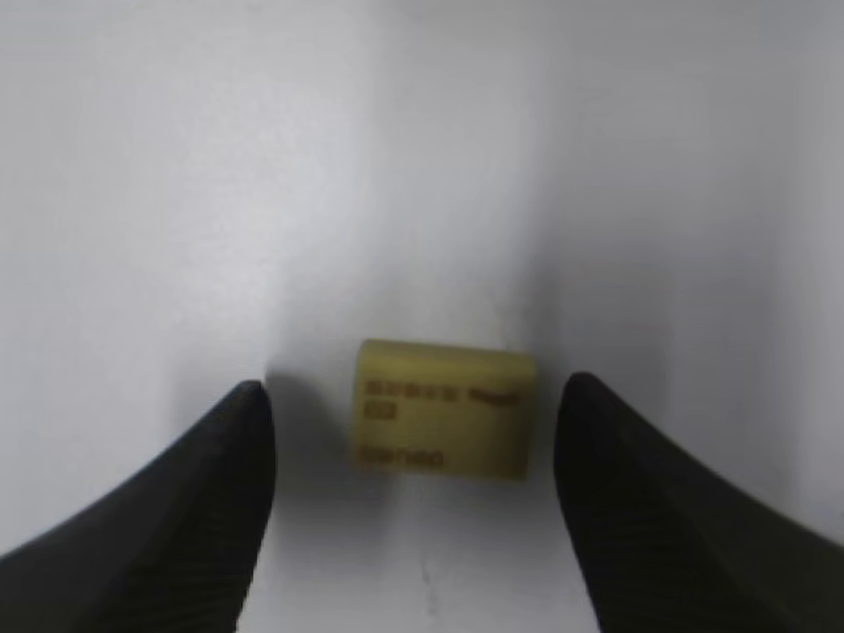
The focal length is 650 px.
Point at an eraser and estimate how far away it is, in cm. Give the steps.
Position in the image: (438, 409)
Endpoints: (355, 401), (532, 418)
Apparent size = √((532 - 355)² + (418 - 401)²) = 178 px
Actual size ≈ 3.0 cm
Depth = focal length × actual size / apparent size = 650 × 3.0 / 178 = 11.0 cm
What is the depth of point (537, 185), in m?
0.111
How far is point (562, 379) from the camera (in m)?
0.119
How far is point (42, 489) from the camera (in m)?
0.122
